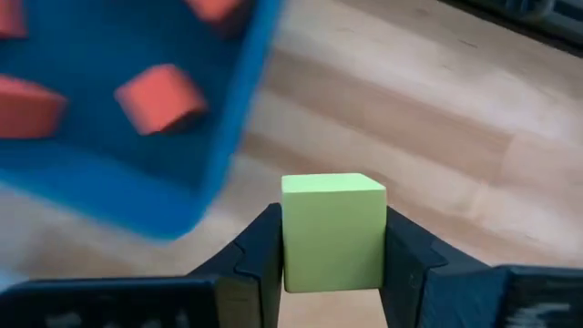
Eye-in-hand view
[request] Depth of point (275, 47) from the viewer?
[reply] Close to 196 mm.
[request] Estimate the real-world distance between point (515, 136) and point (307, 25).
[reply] The distance is about 160 mm.
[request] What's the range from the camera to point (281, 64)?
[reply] 197 mm.
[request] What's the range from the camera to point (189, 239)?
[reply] Its depth is about 202 mm.
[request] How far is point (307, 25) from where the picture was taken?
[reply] Point (307, 25) sits about 195 mm away.
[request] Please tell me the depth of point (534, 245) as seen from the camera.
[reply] Looks like 203 mm.
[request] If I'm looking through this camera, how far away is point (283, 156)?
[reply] About 200 mm from the camera.
